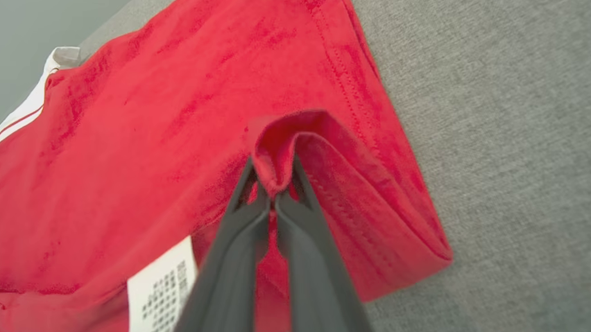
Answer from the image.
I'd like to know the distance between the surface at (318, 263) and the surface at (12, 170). 0.348 meters
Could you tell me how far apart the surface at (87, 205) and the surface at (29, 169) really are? 0.102 meters
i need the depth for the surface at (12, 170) 0.292 meters
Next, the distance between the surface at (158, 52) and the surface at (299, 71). 0.124 meters
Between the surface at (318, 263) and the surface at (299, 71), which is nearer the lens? the surface at (318, 263)
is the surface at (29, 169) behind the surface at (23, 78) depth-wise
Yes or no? no
